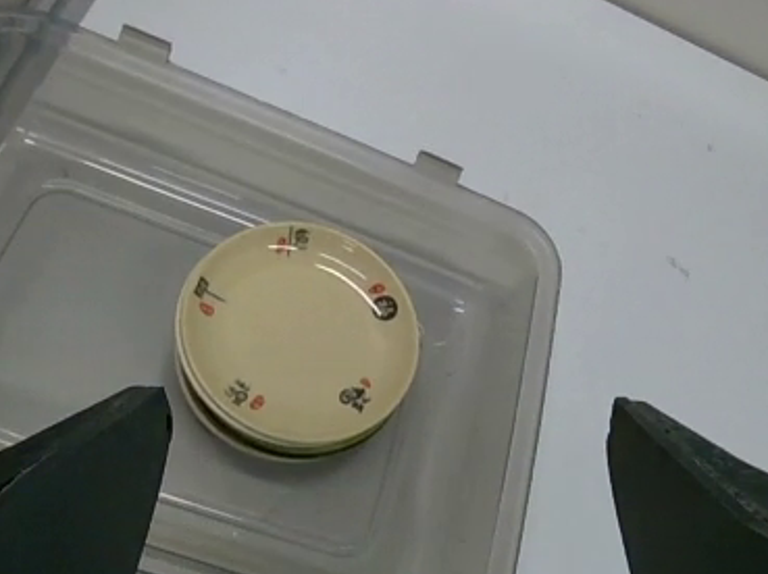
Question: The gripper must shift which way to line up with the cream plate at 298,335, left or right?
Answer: Left

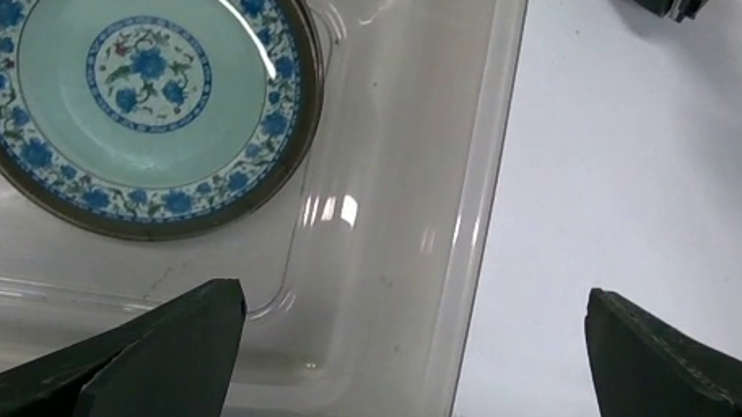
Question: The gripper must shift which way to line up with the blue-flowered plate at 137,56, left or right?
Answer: Left

